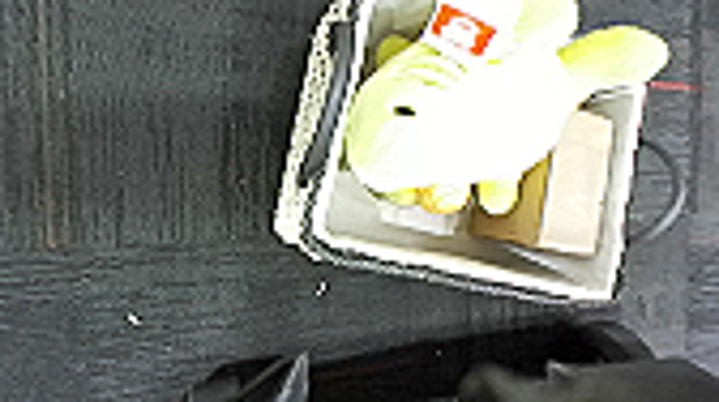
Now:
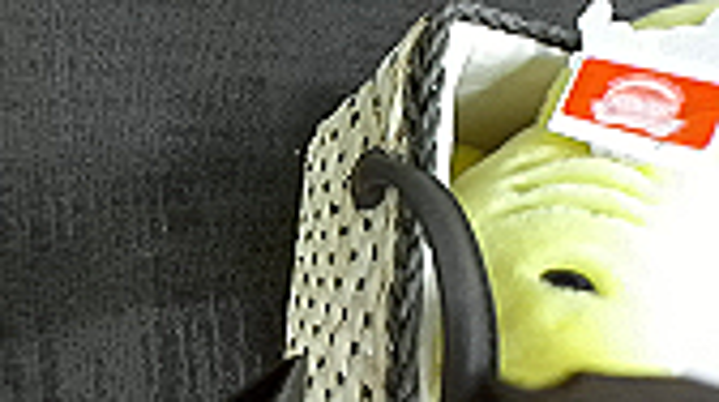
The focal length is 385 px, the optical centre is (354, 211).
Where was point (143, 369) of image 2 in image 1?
[213, 141]
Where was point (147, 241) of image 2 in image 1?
[220, 72]
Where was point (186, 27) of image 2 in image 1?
out of view
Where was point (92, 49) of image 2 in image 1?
out of view
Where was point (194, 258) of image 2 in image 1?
[244, 87]
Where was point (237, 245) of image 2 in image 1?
[269, 85]
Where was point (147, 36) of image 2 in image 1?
out of view
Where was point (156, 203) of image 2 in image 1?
[226, 51]
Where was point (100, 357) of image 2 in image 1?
[192, 129]
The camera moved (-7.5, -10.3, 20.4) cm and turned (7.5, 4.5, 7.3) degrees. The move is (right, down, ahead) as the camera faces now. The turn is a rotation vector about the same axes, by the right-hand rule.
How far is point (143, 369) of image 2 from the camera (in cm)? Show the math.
Same point in image 1: (213, 141)
Lens distortion: small
With the camera's turn undone = (213, 141) rotated by (-7.5, -4.5, -7.3) degrees = (175, 211)
Shift in y = 211 - 369 = -158 px
Pixels from centre = 211 - 211 = 0 px
Depth = (focal length · move down - pixels from centre · move ahead) / shift = (385 · (-10.3) - 0 · 20.4) / (-158) = (-3965.5 - 0) / (-158) = -3965.5 / (-158) = 25.1 cm
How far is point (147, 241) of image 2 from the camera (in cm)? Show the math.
Same point in image 1: (220, 72)
Lens distortion: small
With the camera's turn undone = (220, 72) rotated by (-7.5, -4.5, -7.3) degrees = (177, 143)
Shift in y = 143 - 241 = -98 px
Pixels from centre = 143 - 211 = -68 px
Depth = (focal length · move down - pixels from centre · move ahead) / shift = (385 · (-10.3) - (-68) · 20.4) / (-98) = (-3965.5 - (-1387.2)) / (-98) = -2578.3 / (-98) = 26.3 cm
